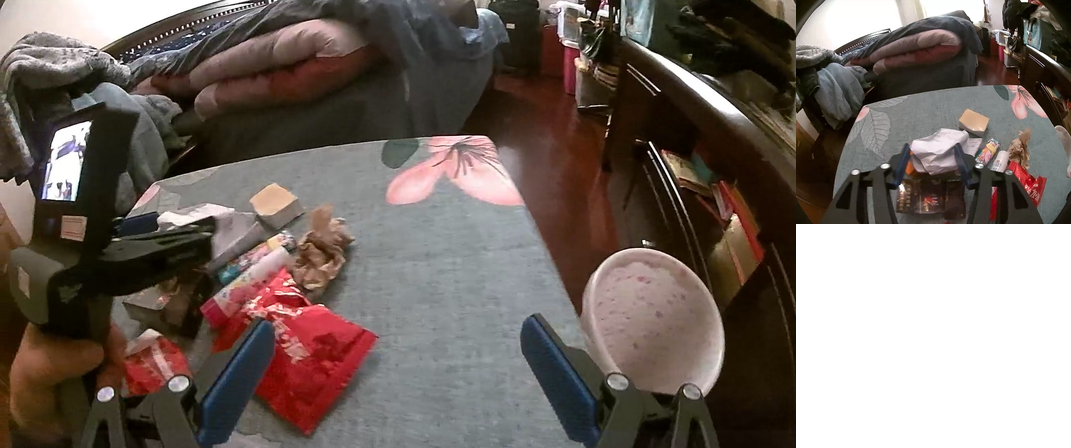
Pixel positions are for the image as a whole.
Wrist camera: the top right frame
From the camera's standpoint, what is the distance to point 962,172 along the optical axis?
81 millimetres

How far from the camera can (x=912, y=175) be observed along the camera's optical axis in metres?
0.121

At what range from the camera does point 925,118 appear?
0.228m

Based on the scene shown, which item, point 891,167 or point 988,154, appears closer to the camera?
point 891,167

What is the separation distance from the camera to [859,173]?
0.059m

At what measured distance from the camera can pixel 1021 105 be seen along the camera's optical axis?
20.2 cm

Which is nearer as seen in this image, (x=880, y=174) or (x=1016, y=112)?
(x=880, y=174)

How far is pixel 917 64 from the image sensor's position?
0.451 m

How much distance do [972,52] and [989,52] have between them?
2308 mm

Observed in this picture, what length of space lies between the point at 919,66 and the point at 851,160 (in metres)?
0.467

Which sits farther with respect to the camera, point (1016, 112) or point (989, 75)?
point (989, 75)

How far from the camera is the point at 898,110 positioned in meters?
0.263

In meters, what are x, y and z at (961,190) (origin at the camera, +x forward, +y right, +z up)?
(0.103, 0.036, -0.088)

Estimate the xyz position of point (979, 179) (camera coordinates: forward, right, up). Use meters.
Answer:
(0.061, 0.034, -0.044)

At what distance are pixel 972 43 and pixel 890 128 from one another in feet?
1.496

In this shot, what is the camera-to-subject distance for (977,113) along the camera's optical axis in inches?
7.33

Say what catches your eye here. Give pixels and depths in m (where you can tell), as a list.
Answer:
- dark printed packet (926,196): 0.106 m
- tan box (973,123): 0.174 m
- small white bottle (1000,161): 0.118 m
- colourful wrapper (988,152): 0.142 m
- red plastic bag (1031,186)
- crumpled white paper (940,152): 0.111 m

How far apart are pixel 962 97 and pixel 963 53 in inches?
12.36
